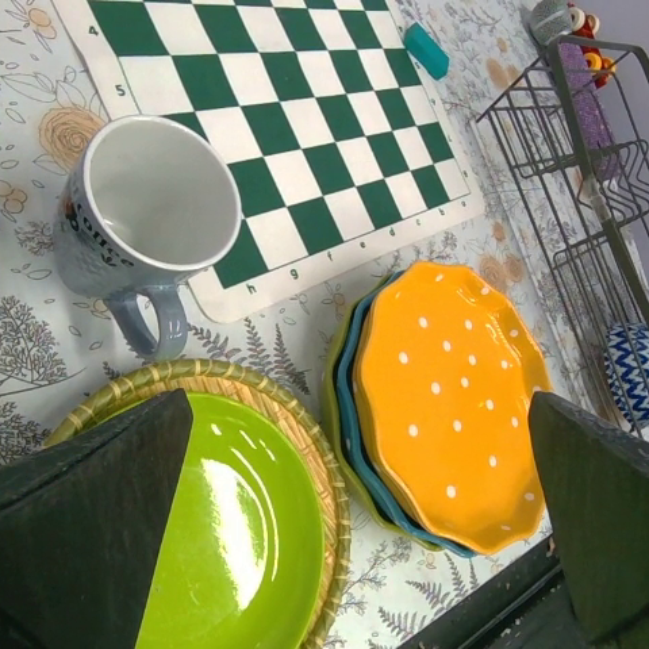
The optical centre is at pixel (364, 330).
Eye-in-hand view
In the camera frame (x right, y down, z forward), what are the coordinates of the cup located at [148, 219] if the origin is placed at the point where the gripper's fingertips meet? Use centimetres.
(-11.2, -7.7, 15.7)

